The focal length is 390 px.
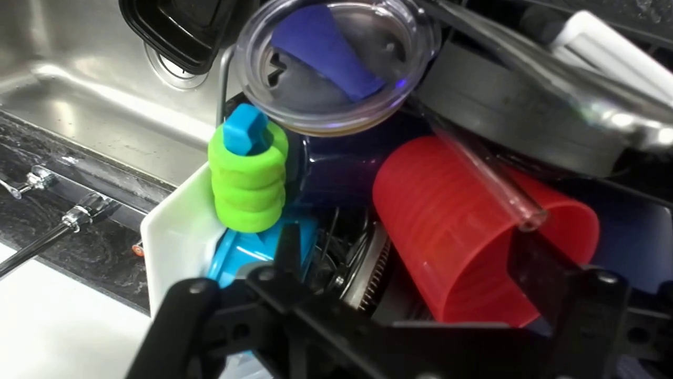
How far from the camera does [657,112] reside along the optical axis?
3.42 inches

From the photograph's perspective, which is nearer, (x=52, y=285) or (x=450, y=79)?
(x=450, y=79)

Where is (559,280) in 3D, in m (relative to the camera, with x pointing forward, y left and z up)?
(0.128, -0.074, -0.029)

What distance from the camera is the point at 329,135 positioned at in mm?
171

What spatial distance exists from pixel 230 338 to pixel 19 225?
2.175ft

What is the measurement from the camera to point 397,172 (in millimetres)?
195

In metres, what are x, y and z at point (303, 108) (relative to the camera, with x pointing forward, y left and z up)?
(0.171, 0.015, 0.037)

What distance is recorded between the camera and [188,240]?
197 millimetres

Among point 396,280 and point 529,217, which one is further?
point 396,280

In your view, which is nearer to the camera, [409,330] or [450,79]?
[409,330]

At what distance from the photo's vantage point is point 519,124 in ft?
0.42

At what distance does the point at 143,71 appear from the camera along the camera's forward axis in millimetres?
628

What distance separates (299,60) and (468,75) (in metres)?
0.08

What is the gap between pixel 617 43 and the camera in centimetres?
11.6

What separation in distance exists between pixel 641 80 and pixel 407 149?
9.8cm

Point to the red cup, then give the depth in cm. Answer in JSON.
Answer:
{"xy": [428, 221], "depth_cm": 16.8}

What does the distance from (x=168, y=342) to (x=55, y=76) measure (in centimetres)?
77.8

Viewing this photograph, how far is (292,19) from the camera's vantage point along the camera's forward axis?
0.636 feet
